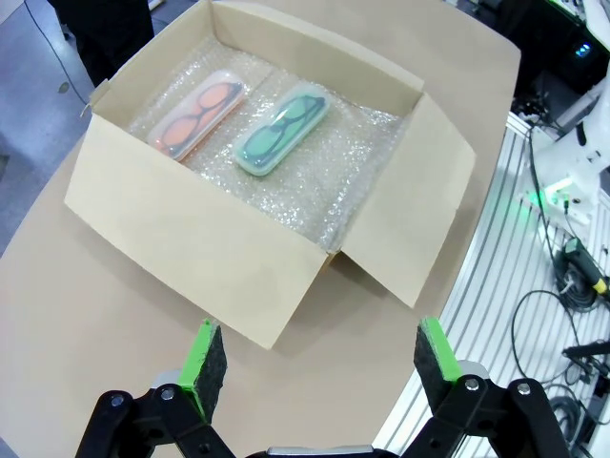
Q1. From the camera, how far is the open cardboard box located at [196, 249]? Answer in a sentence.
A1. That's 36.0 cm.

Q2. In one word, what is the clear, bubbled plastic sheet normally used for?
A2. Cushioning

Q3. Given 60 cm, is pixel [338, 277] nearer the camera than that?
A3. yes

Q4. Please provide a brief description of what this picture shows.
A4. A robotic gripper with black and bright green fingers is positioned near an open cardboard box on a tan table, and the box is lined with bubble wrap and holds two cases containing glasses.

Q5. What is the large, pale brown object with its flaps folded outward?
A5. An open cardboard box

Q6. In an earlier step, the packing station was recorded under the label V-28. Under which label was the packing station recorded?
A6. Label V-28

